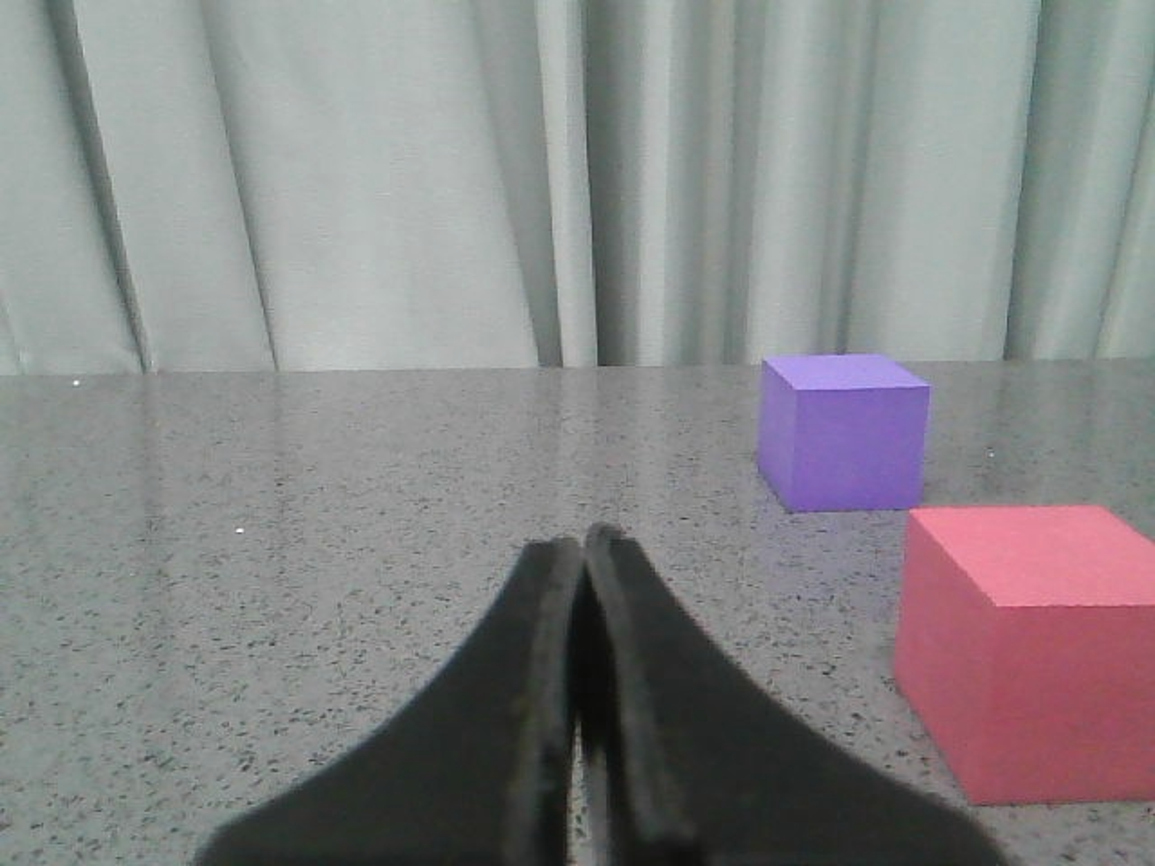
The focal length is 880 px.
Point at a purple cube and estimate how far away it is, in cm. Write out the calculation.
Location: (843, 415)
Endpoints: (760, 432), (924, 432)
Size in pixels = 924 - 760 = 164 px
Real size: about 7.9 cm
Distance = focal length * real size / size in pixels = 880 * 7.9 / 164 = 42.4 cm
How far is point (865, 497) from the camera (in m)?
0.411
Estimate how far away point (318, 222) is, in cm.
64.1
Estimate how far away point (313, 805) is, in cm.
6.2
